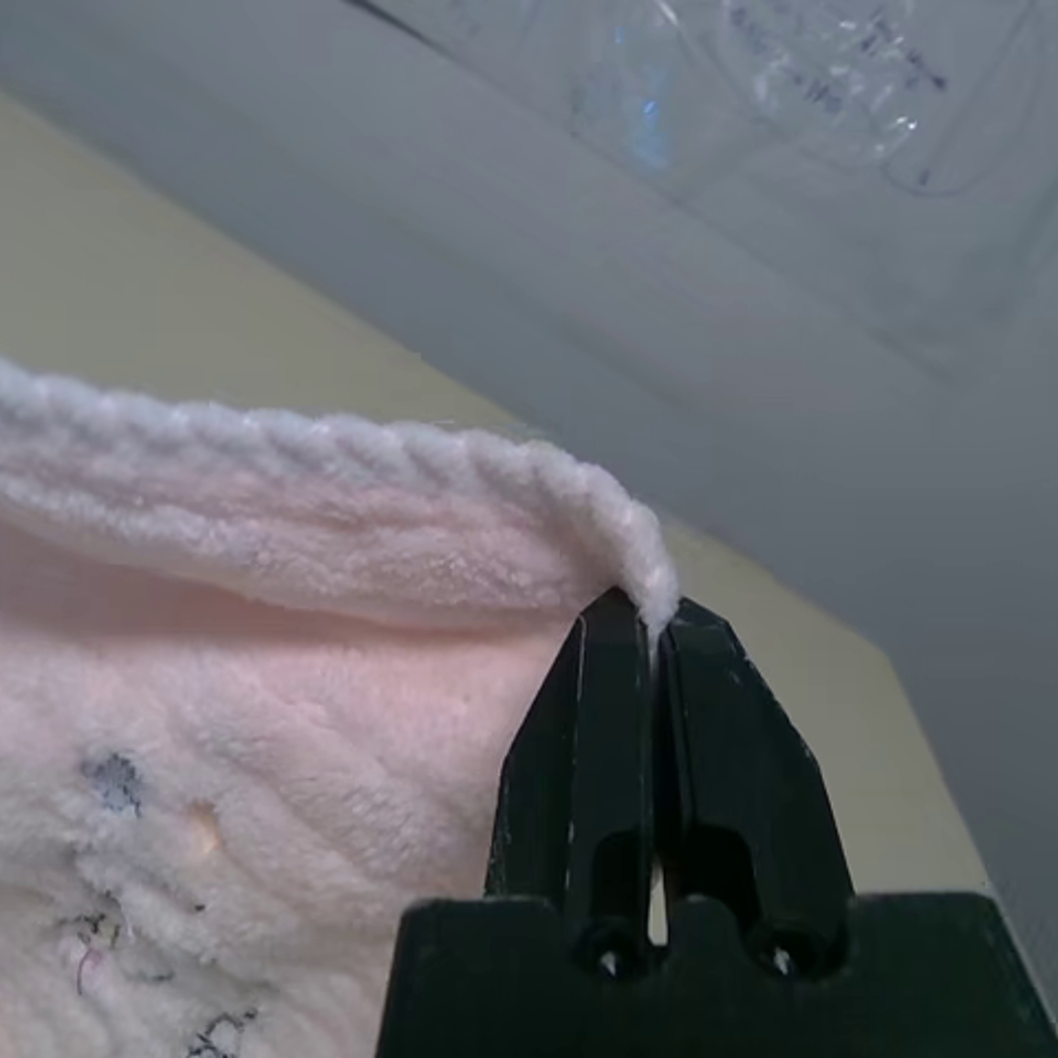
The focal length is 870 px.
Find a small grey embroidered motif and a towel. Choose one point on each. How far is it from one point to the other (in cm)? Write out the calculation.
Small grey embroidered motif: pixel (113, 776), depth ≈ 14.5 cm
Towel: pixel (201, 662), depth ≈ 14.4 cm
Difference in the image plane ≈ 2.5 cm
Depth difference = 14.5 - 14.4 = 0.1 cm
Straight-line distance = √(difference in the image plane² + depth difference²) = √(2.5² + 0.1²) = 2.5 cm
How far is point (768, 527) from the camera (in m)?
0.933
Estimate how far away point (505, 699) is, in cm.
13.4
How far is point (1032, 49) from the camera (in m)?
0.692
